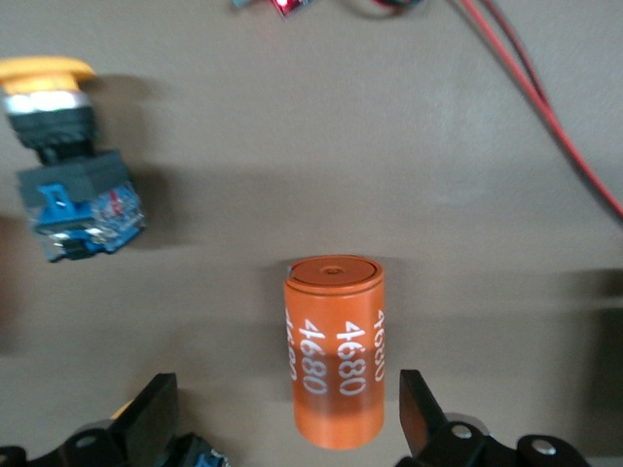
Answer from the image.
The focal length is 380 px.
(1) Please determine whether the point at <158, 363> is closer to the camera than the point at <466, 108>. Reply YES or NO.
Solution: NO
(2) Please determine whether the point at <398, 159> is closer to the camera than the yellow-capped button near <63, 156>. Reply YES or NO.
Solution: NO
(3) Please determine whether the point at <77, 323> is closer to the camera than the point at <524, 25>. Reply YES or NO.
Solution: NO
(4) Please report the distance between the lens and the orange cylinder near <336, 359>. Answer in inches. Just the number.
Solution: 6.1
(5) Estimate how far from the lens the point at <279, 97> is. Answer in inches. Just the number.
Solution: 6.8
